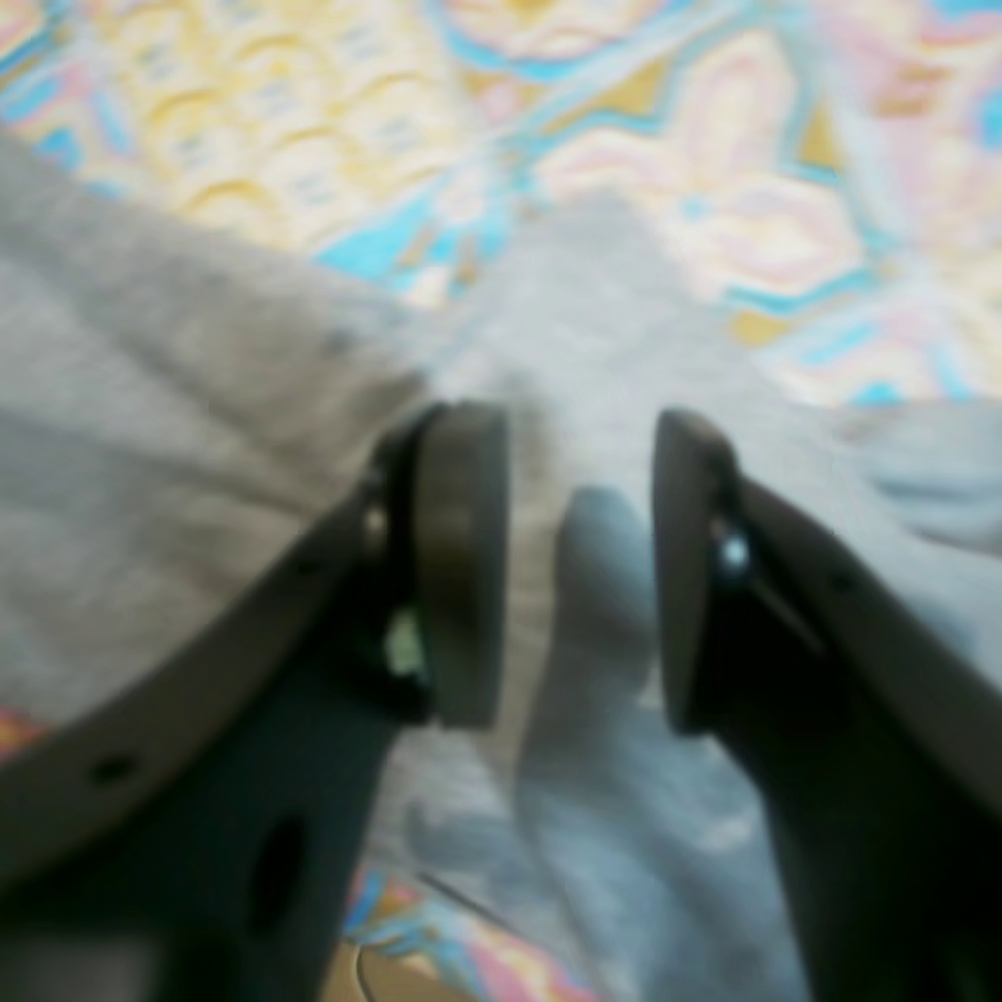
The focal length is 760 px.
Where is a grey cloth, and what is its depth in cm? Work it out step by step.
Position in the image: (36, 401)
Opposite edges: (450, 886), (643, 228)
Apparent size = √((643 − 450)² + (886 − 228)²) = 686 px
True size ≈ 17.5 cm
Distance from the camera = focal length × true size ÷ apparent size = 760 × 17.5 ÷ 686 = 19.4 cm
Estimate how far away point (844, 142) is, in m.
0.185
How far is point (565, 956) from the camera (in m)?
0.199
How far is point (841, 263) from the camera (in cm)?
18.7
